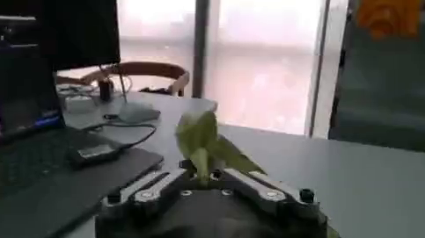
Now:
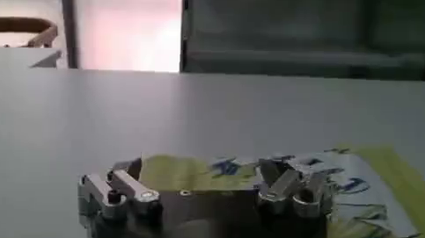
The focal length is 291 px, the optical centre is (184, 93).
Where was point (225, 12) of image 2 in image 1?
[369, 69]
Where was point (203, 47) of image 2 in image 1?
[350, 107]
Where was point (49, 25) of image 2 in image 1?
[183, 72]
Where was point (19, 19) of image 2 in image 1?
[156, 65]
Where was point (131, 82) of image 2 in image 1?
[317, 151]
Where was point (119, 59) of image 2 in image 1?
[240, 107]
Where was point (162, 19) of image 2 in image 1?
[290, 71]
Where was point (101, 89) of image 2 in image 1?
[290, 156]
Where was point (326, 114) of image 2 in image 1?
out of view
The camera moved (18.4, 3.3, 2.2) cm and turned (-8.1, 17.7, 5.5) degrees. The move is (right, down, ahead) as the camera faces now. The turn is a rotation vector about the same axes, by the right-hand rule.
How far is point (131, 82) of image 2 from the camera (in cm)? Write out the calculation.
In image 1: (317, 151)
Lens distortion: small
With the camera's turn undone = (317, 151) rotated by (8.1, -17.7, -5.5) degrees = (220, 98)
Parallax in x = 220 − 131 = 89 px
Pixels from centre = 220 − 184 = 36 px
Depth = (focal length × move right − pixels from centre × move ahead) ÷ parallax = (291 × 18.4 − 36 × 2.2) ÷ 89 = (5354.4 − 79.2) ÷ 89 = 5275.2 ÷ 89 = 59.3 cm
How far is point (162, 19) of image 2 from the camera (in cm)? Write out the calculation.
In image 1: (290, 71)
Lens distortion: small
With the camera's turn undone = (290, 71) rotated by (8.1, -17.7, -5.5) degrees = (193, 26)
Parallax in x = 193 − 162 = 31 px
Pixels from centre = 193 − 184 = 9 px
Depth = (focal length × move right − pixels from centre × move ahead) ÷ parallax = (291 × 18.4 − 9 × 2.2) ÷ 31 = (5354.4 − 19.8) ÷ 31 = 5334.6 ÷ 31 = 172.1 cm
